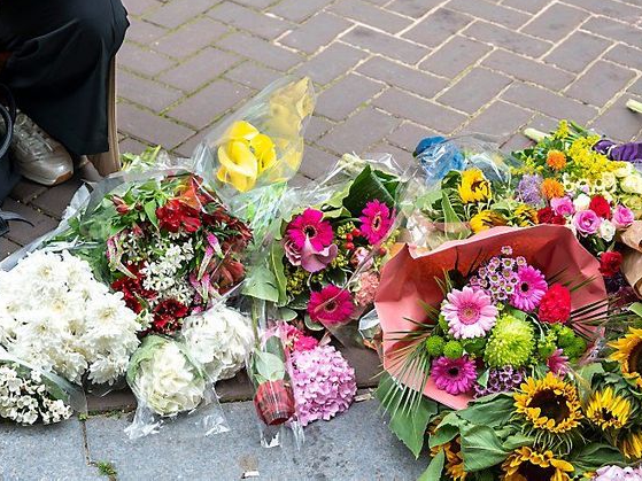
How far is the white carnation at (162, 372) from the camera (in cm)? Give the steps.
Edges: (163, 336), (163, 418)
True size ≈ 18.2 cm
Size in the image = 418 − 336 = 82 px
Focal length ≈ 1100 px
Depth = focal length × true size / size in the image = 1100 × 18.2 / 82 = 244.1 cm
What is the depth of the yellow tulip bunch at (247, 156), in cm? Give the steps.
Edges: (259, 131), (223, 183)
True size ≈ 17.7 cm
Size in the image = √((259 − 223)² + (183 − 131)²) = 63 px
Depth = focal length × true size / size in the image = 1100 × 17.7 / 63 = 309.0 cm
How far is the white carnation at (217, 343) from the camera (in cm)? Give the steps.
Edges: (191, 315), (238, 372)
True size ≈ 16.8 cm
Size in the image = √((238 − 191)² + (372 − 315)²) = 74 px
Depth = focal length × true size / size in the image = 1100 × 16.8 / 74 = 249.7 cm
